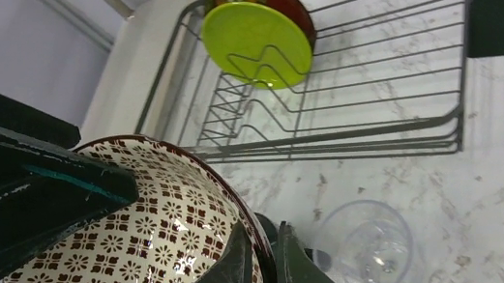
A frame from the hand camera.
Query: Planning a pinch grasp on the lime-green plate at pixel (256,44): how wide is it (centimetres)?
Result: Roughly 14.9 centimetres.
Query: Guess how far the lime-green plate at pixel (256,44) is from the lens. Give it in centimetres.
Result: About 48.7 centimetres from the camera.
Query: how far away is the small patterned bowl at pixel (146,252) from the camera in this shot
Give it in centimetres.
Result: Around 17.5 centimetres.
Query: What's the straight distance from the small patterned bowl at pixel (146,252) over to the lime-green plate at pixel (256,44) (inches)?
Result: Approximately 14.8 inches.
